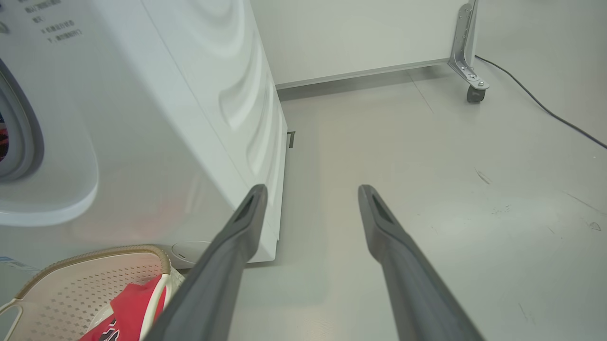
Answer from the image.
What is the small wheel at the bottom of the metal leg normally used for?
It lets whatever it is attached to roll across the floor.

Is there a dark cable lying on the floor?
Yes, a dark cable runs across the floor at the upper right.

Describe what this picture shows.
A gripper's two grey fingers point out over a pale, shiny floor, with a large white appliance and a basket holding red and white fabric on the left.

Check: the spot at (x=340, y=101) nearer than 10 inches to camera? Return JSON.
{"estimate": false}

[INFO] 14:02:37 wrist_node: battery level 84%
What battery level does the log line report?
84%

